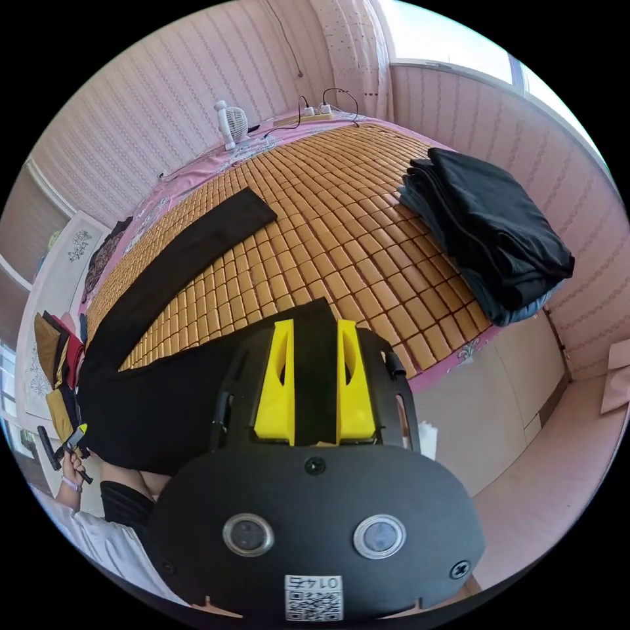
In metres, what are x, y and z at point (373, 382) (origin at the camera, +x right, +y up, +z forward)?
(0.025, -0.026, 0.075)

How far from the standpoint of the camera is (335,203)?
30.3 centimetres

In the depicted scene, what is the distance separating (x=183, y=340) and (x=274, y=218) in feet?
0.920

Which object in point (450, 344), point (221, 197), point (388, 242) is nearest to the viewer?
point (450, 344)

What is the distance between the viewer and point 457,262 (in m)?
0.187

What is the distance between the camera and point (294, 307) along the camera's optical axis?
0.240 metres

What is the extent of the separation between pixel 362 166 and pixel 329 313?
0.403 m

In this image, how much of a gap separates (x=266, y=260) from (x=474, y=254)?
11.40 inches

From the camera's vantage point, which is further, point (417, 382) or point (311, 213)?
point (311, 213)

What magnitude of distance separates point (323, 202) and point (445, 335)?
1.014 feet

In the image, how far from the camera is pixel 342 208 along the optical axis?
0.962ft

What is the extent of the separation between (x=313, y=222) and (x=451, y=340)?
0.277 metres

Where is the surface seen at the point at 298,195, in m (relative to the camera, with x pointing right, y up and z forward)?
(-0.039, 0.271, 0.340)

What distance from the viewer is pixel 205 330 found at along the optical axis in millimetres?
263

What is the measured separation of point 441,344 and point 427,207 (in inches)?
7.74

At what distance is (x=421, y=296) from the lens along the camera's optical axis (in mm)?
208

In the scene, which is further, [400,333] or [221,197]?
[221,197]

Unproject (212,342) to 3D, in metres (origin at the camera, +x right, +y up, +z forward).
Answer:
(-0.155, -0.030, 0.250)

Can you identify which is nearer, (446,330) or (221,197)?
(446,330)

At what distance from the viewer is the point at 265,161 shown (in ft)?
1.585

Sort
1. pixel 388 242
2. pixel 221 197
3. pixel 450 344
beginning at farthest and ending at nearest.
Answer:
pixel 221 197
pixel 388 242
pixel 450 344

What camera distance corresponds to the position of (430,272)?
21.6cm

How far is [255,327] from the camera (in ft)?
0.796
